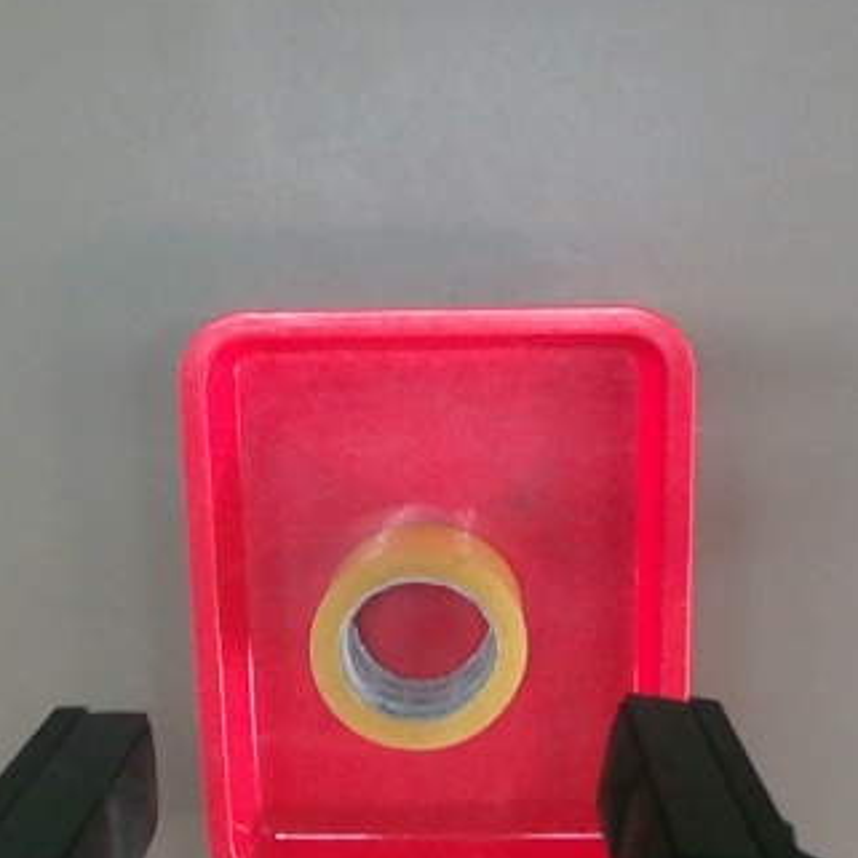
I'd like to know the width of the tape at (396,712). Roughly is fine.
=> 111 millimetres
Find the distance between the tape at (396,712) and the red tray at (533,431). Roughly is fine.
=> 166 millimetres
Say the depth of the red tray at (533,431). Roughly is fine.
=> 561 millimetres
